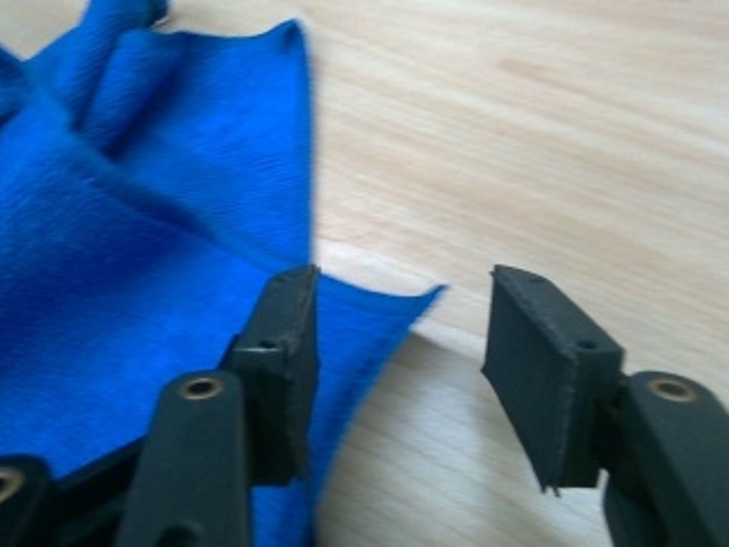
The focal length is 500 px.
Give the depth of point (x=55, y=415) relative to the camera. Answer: That's 0.127 m.
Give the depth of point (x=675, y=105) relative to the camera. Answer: That's 0.161 m.
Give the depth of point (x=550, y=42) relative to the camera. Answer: That's 0.183 m.
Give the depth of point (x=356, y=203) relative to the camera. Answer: That's 0.159 m.
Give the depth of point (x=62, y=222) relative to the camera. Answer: That's 0.142 m.
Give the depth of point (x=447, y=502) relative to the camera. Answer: That's 0.114 m.
